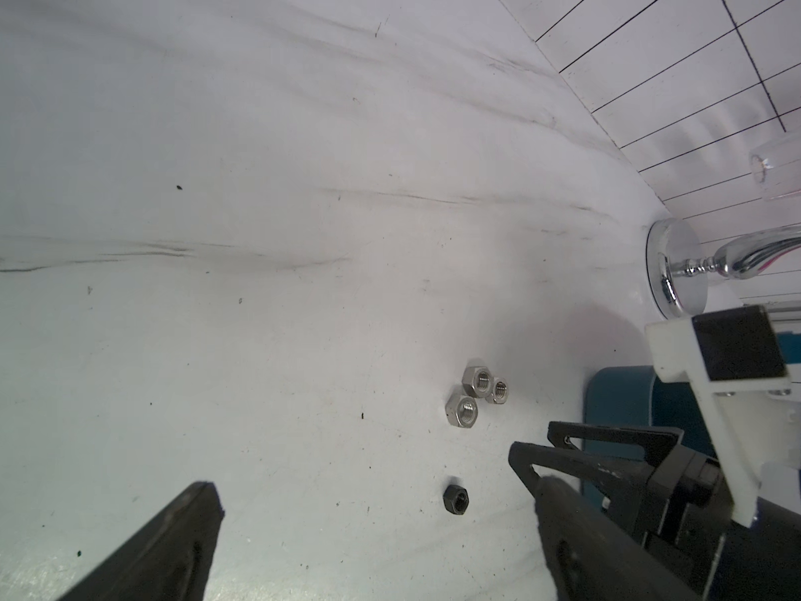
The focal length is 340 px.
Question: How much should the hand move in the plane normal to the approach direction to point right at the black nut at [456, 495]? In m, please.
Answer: Right by 0.074 meters, then down by 0.158 meters.

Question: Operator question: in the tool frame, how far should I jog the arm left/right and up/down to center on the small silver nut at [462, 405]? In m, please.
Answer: Right by 0.085 meters, then down by 0.112 meters.

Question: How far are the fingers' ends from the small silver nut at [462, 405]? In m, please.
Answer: Roughly 0.207 meters.

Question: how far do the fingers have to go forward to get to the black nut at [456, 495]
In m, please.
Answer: Roughly 0.108 meters.

